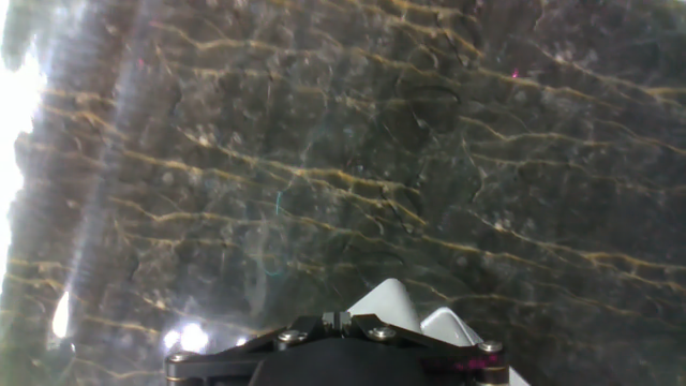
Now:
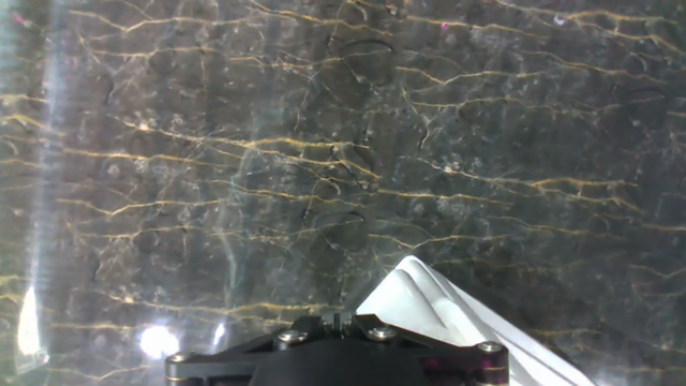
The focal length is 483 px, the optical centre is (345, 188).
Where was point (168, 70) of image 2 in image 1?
[236, 90]
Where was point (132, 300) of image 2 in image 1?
[163, 306]
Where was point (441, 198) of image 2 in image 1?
[486, 255]
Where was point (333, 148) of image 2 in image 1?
[383, 187]
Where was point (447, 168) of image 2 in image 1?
[497, 225]
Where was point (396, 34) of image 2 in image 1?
[464, 85]
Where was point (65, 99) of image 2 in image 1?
[134, 104]
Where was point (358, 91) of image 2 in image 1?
[417, 135]
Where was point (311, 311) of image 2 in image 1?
hidden
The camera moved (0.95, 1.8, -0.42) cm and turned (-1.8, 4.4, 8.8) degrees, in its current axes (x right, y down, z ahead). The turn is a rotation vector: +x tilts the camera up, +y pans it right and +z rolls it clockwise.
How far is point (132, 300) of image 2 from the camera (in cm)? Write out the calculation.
Match in image 1: (163, 306)
Lens distortion: small
Corrected for the turn = (163, 306) rotated by (1.8, -4.4, -8.8) degrees = (141, 323)
Shift in y = 323 - 300 = 23 px
Pixels from centre = 323 - 188 = 135 px
Depth = (focal length * move down - pixels from centre * move ahead) / shift = (483 * 1.8 - 135 * (-0.42)) / 23 = (869.4 - (-56.7)) / 23 = 926.1 / 23 = 40.3 cm
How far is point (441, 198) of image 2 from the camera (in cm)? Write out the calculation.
Match in image 1: (486, 255)
Lens distortion: small
Corrected for the turn = (486, 255) rotated by (1.8, -4.4, -8.8) degrees = (453, 219)
Shift in y = 219 - 198 = 21 px
Pixels from centre = 219 - 188 = 31 px
Depth = (focal length * move down - pixels from centre * move ahead) / shift = (483 * 1.8 - 31 * (-0.42)) / 21 = (869.4 - (-13.02)) / 21 = 882.42 / 21 = 42.0 cm
